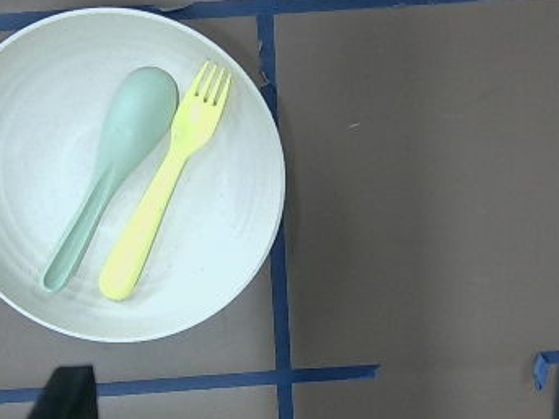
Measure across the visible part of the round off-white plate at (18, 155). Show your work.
Physical size ≈ 19.8 cm
Opposite edges: (113, 8), (113, 341)
Apparent size = 341 - 8 = 333 px
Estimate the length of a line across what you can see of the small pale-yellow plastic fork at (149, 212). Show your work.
Physical size ≈ 15.8 cm
Opposite edges: (107, 297), (222, 68)
Apparent size = √((222 - 107)² + (297 - 68)²) = 256 px
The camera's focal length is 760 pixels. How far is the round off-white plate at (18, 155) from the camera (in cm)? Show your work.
Depth = focal length × physical size / apparent size = 760 × 19.8 / 333 = 45.2 cm
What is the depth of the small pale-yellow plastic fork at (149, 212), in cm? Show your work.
Depth = focal length × physical size / apparent size = 760 × 15.8 / 256 = 46.9 cm
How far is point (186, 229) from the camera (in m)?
0.480
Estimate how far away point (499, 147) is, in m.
0.471
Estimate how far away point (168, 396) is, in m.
0.507
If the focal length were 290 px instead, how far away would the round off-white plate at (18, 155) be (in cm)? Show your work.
Depth = focal length × physical size / apparent size = 290 × 19.8 / 333 = 17.2 cm
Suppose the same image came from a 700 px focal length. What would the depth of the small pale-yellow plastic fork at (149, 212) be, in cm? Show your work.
Depth = focal length × physical size / apparent size = 700 × 15.8 / 256 = 43.2 cm
